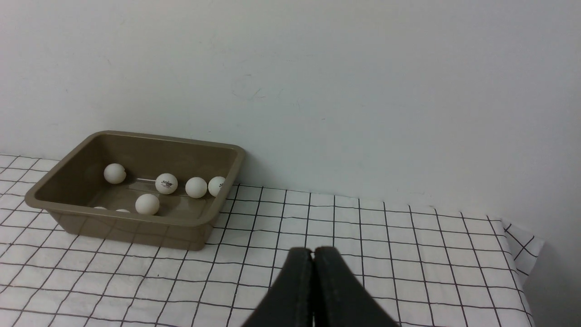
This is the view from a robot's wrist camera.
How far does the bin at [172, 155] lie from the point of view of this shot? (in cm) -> 79.4
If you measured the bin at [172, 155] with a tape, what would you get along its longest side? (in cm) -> 31.0
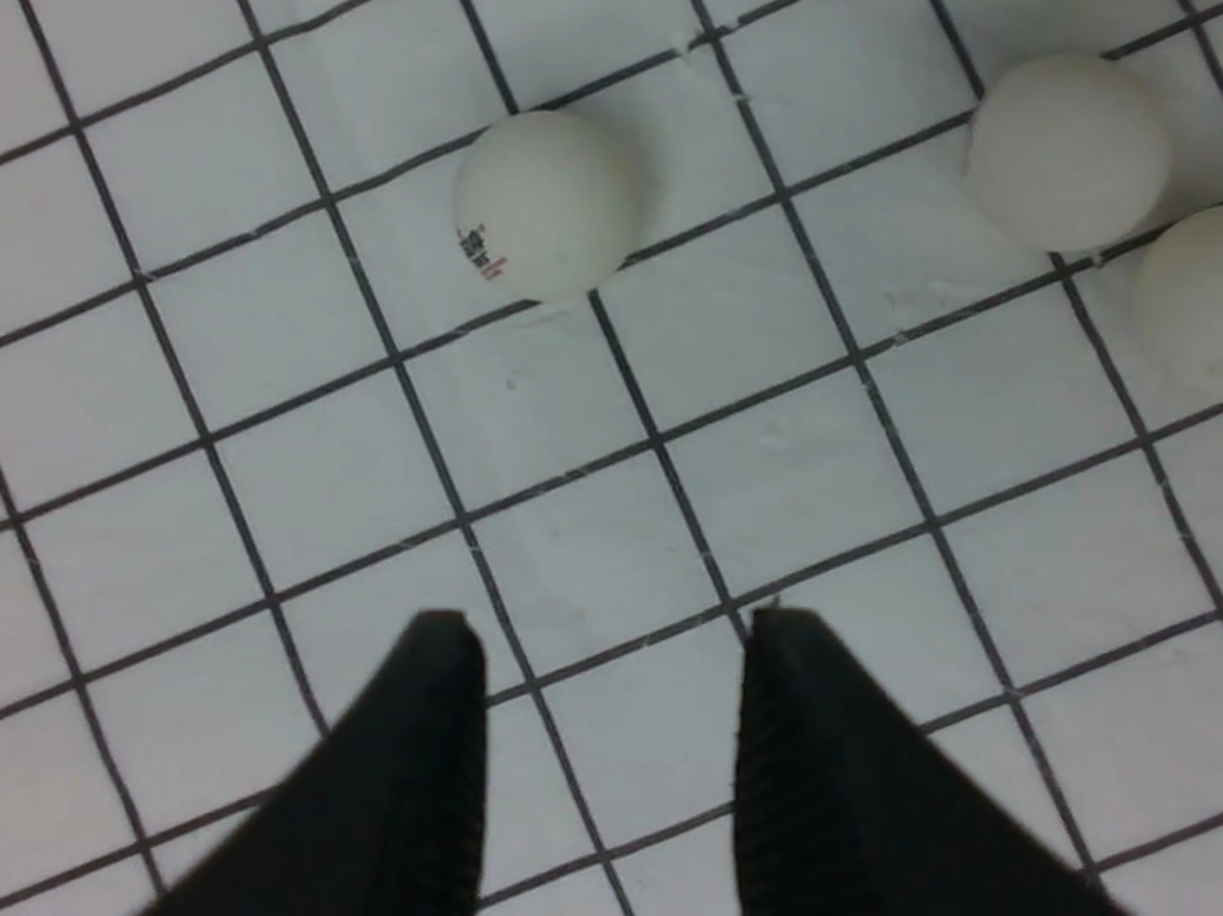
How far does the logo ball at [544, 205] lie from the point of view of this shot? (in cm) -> 28.8
